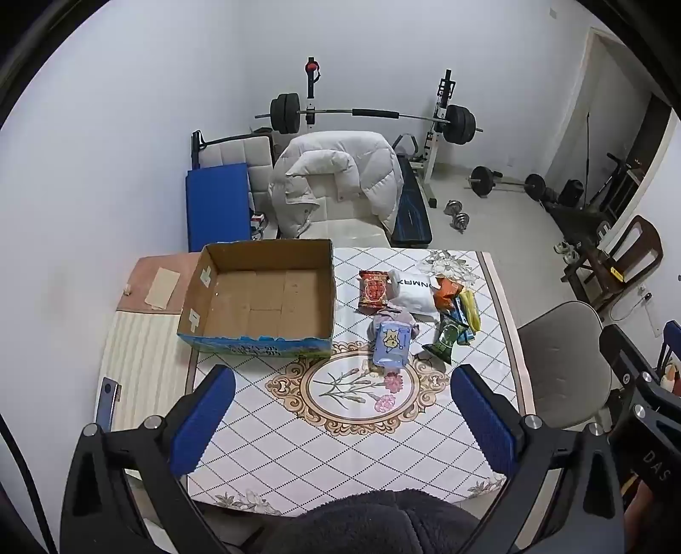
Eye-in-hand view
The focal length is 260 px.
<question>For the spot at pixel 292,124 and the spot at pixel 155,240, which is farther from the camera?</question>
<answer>The spot at pixel 292,124</answer>
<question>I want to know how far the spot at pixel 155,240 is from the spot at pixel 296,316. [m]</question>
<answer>0.73 m</answer>
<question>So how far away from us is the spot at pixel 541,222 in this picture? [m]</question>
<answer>2.10 m</answer>
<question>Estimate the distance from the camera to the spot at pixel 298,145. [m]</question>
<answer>0.98 m</answer>
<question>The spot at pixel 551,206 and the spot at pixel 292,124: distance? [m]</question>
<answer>2.82 m</answer>
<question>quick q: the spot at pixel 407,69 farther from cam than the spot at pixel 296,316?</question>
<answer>Yes</answer>
